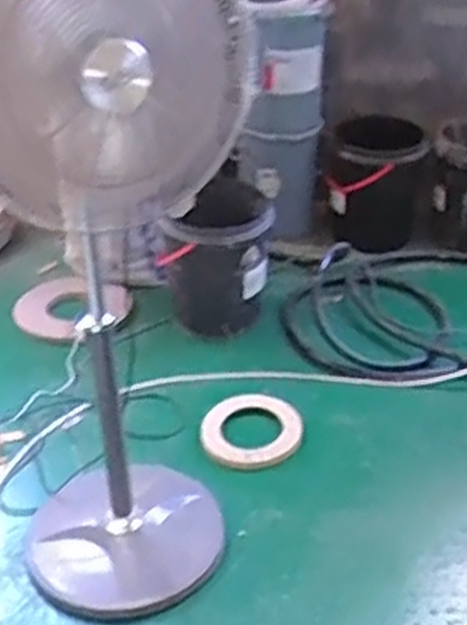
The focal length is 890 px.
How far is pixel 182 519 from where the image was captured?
203.8cm

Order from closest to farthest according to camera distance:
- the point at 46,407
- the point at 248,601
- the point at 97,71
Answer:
the point at 97,71
the point at 248,601
the point at 46,407

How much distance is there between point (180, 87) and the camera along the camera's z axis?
1.699 metres

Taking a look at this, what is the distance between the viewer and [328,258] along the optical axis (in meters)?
2.915

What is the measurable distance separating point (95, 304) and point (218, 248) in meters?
0.935

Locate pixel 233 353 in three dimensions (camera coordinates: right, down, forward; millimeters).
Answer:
(1, 134, 2896)

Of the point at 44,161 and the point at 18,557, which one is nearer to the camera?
the point at 44,161

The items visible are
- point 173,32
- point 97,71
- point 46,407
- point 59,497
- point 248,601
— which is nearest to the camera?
point 97,71

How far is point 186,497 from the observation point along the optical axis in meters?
2.161

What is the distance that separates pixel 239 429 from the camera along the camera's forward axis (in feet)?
7.944

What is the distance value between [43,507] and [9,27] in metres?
1.237

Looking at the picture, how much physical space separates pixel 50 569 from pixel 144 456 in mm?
374

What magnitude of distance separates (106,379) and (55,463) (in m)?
0.594

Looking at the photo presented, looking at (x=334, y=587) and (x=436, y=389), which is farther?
(x=436, y=389)

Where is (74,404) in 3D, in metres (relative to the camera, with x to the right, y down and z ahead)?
(-0.459, 0.269, 2.600)

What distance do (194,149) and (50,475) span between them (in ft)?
3.228

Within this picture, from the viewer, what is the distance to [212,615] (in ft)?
6.161

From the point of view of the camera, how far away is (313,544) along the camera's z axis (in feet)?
6.764

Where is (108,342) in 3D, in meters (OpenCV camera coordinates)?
(-0.249, 0.061, 1.787)

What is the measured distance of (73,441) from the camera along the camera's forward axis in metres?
2.457

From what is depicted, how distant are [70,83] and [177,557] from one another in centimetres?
106.3

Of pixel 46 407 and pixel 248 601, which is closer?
pixel 248 601

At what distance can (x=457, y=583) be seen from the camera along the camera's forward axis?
1.986m
